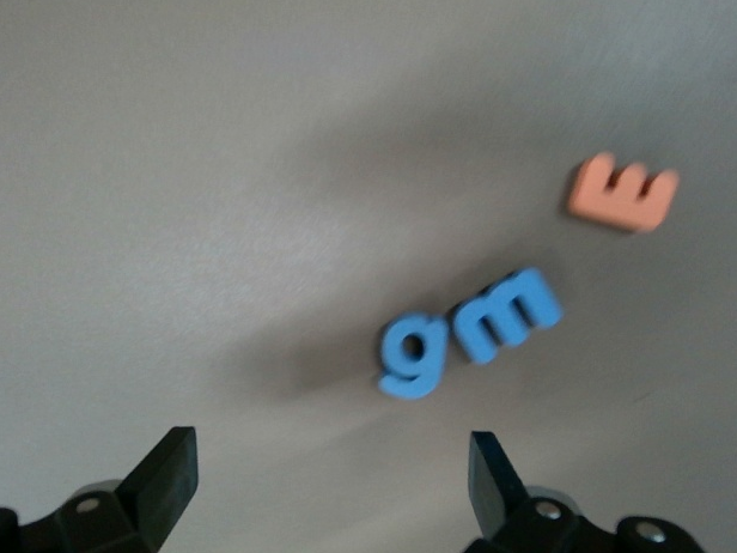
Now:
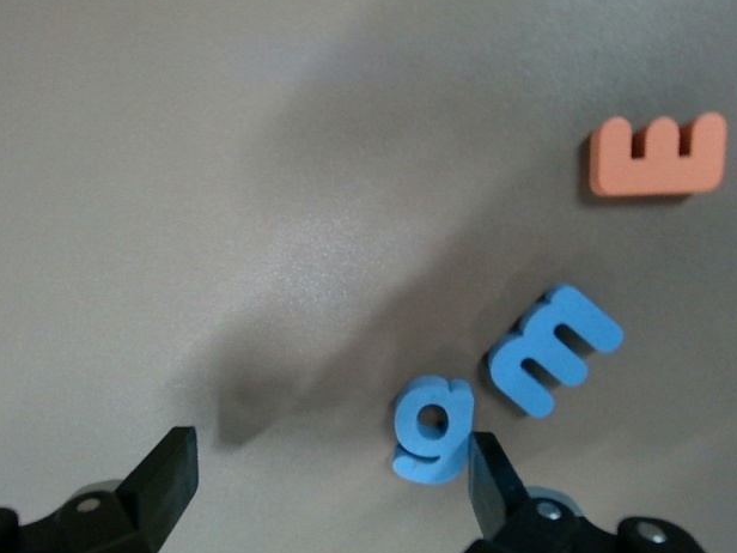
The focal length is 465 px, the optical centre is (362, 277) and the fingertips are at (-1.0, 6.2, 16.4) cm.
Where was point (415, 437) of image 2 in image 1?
[398, 359]
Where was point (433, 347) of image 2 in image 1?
[422, 290]
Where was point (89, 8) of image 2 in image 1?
out of view
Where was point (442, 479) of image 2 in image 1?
[418, 394]
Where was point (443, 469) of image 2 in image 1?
[419, 387]
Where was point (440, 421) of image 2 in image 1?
[418, 350]
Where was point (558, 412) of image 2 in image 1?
[496, 363]
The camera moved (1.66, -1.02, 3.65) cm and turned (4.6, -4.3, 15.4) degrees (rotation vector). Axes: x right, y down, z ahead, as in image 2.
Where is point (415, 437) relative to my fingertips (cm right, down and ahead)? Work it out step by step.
Same point in image 1: (398, 359)
Lens distortion: small
With the camera's turn undone = (398, 359) rotated by (-4.6, 4.3, -15.4) degrees = (460, 381)
Disparity in y = 381 − 437 = -56 px
Pixels from centre = 381 − 277 = 104 px
Depth = (focal length × move down − pixels from centre × move ahead) ÷ disparity = (465 × (-1.02) − 104 × 3.65) ÷ (-56) = (-474.3 − 379.6) ÷ (-56) = -853.9 ÷ (-56) = 15.2 cm
Right of the camera = (x − centre x) × depth ÷ focal length = (415 − 362) × 15.2 ÷ 465 = 1.7 cm
Down from the camera = (y − centre y) × depth ÷ focal length = (437 − 277) × 15.2 ÷ 465 = 5.2 cm
From the fingertips = (right, down, depth) − fingertips = (1.7, 5.2, 15.2) − (-1.0, 6.2, 16.4) = (2.7, -1.0, -1.2) cm
Between the fingers? maybe
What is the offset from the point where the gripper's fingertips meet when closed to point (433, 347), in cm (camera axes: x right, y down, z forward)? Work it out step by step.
Same point in image 1: (422, 290)
Lens distortion: small
With the camera's turn undone = (422, 290) rotated by (-4.6, 4.3, -15.4) degrees = (464, 306)
Disparity in y = 306 − 347 = -41 px
Pixels from centre = 306 − 277 = 29 px
Depth = (focal length × move down − pixels from centre × move ahead) ÷ disparity = (465 × (-1.02) − 29 × 3.65) ÷ (-41) = (-474.3 − 105.85) ÷ (-41) = -580.15 ÷ (-41) = 14.1 cm
Right of the camera = (x − centre x) × depth ÷ focal length = (433 − 362) × 14.1 ÷ 465 = 2.2 cm
Down from the camera = (y − centre y) × depth ÷ focal length = (347 − 277) × 14.1 ÷ 465 = 2.1 cm
From the fingertips = (right, down, depth) − fingertips = (2.2, 2.1, 14.1) − (-1.0, 6.2, 16.4) = (3.2, -4.1, -2.3) cm
Between the fingers? no
